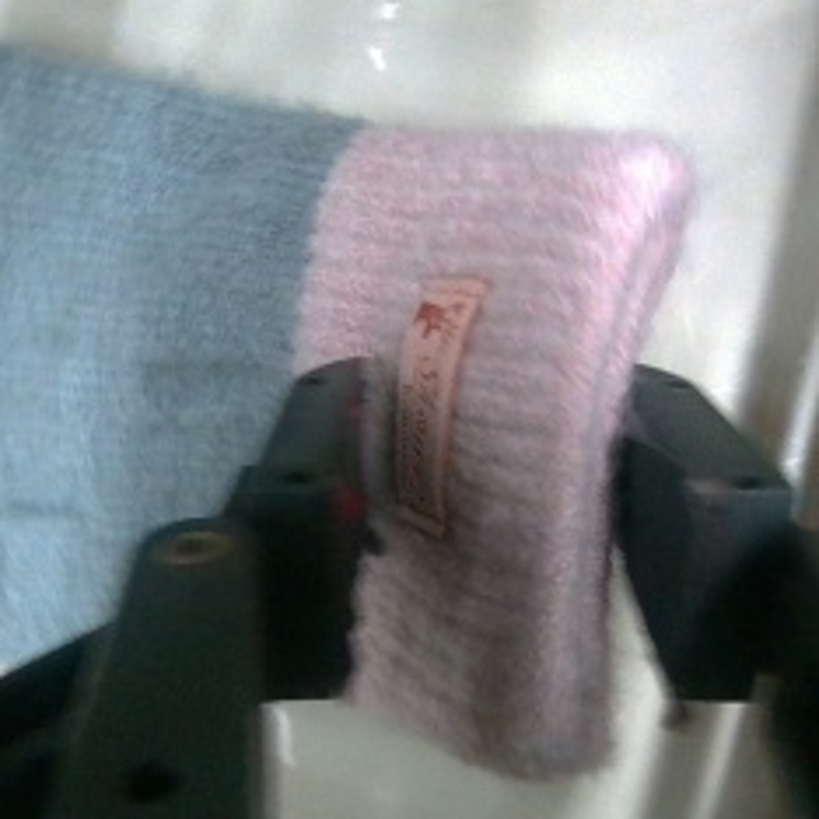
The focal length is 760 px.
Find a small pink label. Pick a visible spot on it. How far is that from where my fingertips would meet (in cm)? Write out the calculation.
Where the fingertips would meet: pixel (481, 450), depth ≈ 11.4 cm
Small pink label: pixel (439, 327), depth ≈ 11.3 cm
Ahead = object depth − fingertip depth = 11.3 − 11.4 = -0.1 cm
Right of the fingertips ≈ -0.6 cm
Down from the fingertips ≈ -1.8 cm
Distance = √(ahead² + right² + down²) = √((-0.1)² + (-0.6)² + (-1.8)²) = 1.9 cm
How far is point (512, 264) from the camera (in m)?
0.108
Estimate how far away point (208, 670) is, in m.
0.055
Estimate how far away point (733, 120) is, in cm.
12.9
